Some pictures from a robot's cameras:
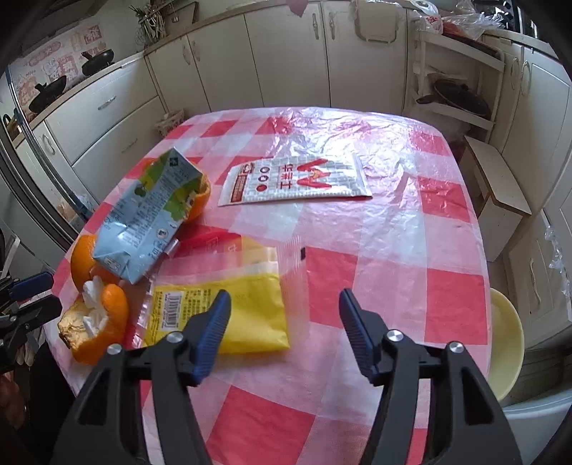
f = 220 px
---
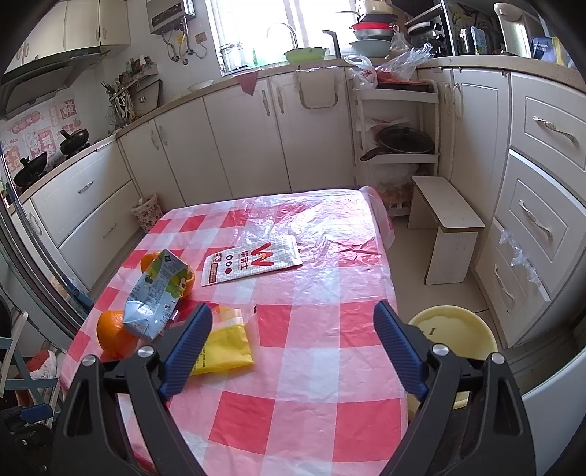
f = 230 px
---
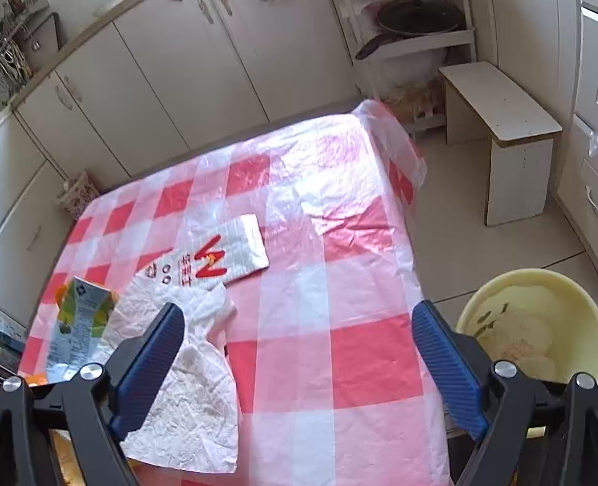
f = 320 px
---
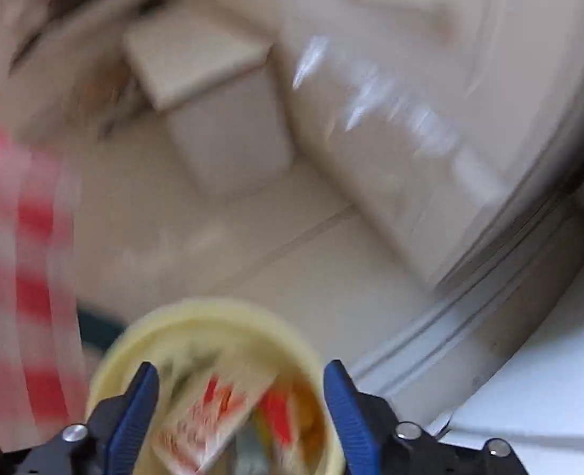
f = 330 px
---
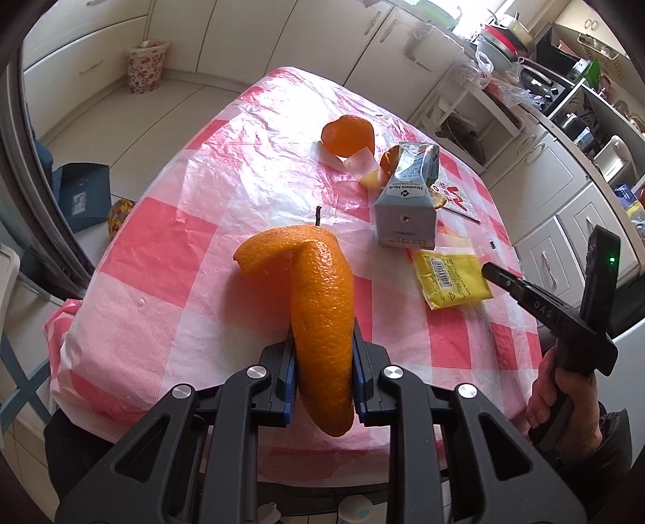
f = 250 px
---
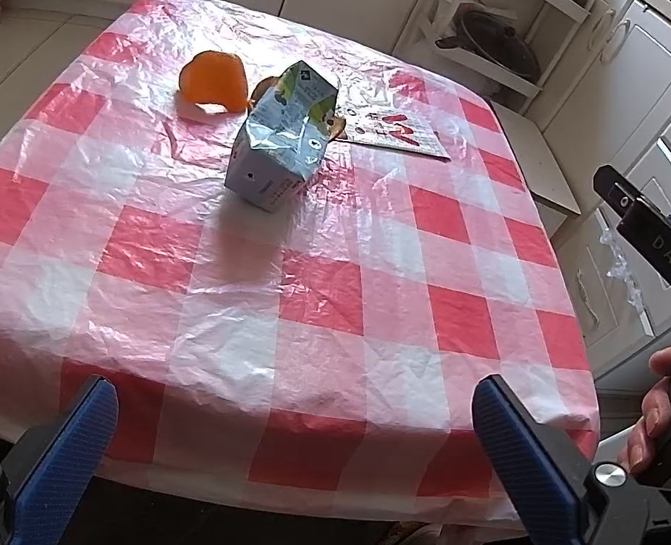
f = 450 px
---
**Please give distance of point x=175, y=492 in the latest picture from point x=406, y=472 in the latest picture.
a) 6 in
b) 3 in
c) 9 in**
a

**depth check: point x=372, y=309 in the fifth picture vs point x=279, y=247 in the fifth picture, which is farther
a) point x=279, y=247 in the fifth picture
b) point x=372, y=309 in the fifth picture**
b

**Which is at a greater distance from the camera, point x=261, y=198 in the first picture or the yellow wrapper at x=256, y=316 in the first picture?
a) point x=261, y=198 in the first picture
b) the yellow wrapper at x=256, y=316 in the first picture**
a

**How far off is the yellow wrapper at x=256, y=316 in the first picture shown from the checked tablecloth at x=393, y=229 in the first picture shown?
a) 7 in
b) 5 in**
b

